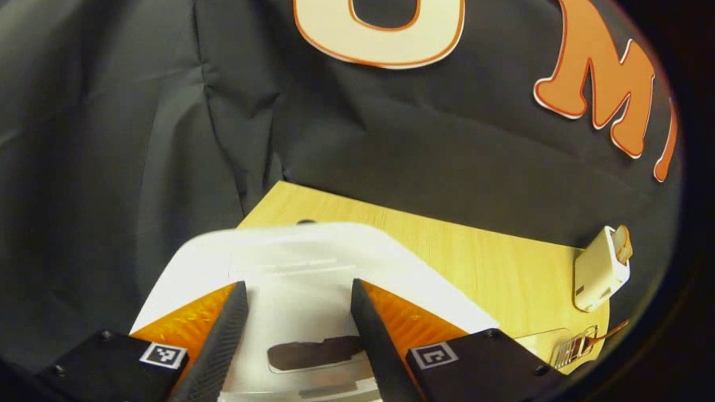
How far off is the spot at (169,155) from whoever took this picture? 38.5 cm
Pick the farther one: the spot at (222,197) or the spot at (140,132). the spot at (222,197)
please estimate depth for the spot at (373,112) 27.9 cm
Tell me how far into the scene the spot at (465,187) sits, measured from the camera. 29.1 cm
